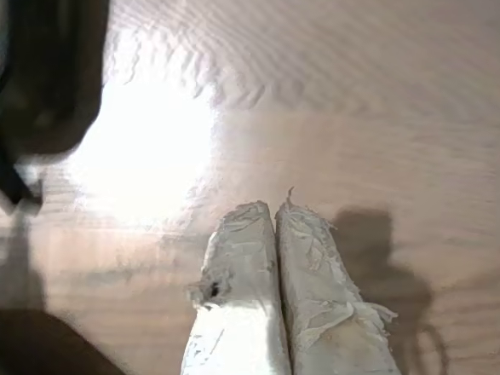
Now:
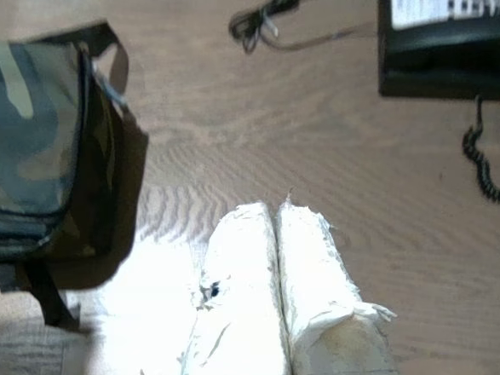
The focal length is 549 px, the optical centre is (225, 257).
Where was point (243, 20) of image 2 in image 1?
out of view
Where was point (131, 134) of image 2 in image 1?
out of view
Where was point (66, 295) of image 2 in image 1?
[25, 169]
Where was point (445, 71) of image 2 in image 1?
out of view
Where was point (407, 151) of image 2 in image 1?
out of view
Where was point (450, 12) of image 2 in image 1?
out of view
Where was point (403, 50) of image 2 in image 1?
out of view
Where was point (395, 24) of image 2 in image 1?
out of view
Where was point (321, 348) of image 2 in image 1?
on the gripper
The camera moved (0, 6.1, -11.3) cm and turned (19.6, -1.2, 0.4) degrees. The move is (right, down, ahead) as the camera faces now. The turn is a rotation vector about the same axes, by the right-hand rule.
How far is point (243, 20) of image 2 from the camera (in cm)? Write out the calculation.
Match in image 1: out of view, so can't triangulate
Estimated depth: about 76.2 cm
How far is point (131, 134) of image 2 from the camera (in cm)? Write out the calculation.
Match in image 1: out of view, so can't triangulate
Estimated depth: about 73.9 cm
